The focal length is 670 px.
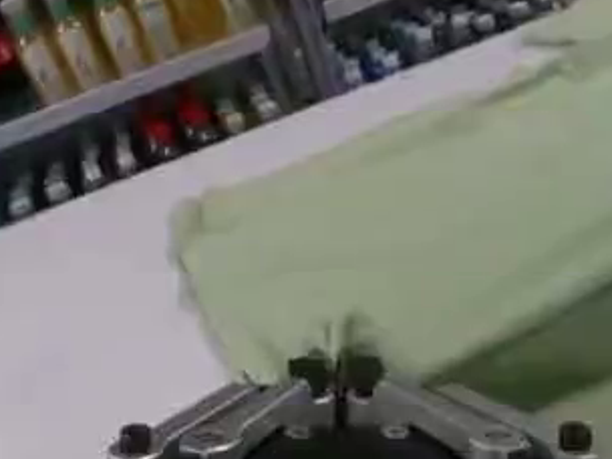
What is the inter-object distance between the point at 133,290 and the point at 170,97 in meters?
1.052

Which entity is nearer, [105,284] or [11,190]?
[105,284]

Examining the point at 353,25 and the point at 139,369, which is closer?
the point at 139,369

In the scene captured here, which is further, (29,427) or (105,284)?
(105,284)

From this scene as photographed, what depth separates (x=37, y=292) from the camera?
42.5 centimetres

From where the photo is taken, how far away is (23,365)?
0.360 m

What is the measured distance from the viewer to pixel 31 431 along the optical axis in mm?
310

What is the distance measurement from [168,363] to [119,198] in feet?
0.745

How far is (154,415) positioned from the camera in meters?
0.295

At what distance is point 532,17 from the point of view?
136.9 cm

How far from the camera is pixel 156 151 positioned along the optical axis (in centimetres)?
128.9

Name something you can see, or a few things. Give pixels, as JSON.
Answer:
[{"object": "green fabric", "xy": [592, 186]}]

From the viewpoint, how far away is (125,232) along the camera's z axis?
0.462 meters

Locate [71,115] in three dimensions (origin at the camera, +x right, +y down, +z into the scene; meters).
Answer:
(-0.422, -0.204, 1.177)

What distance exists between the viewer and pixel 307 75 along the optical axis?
1205 mm

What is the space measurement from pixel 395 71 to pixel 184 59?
0.423 metres

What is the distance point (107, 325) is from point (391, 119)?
9.75 inches

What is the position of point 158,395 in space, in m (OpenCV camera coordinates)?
(-0.068, 0.076, 0.306)
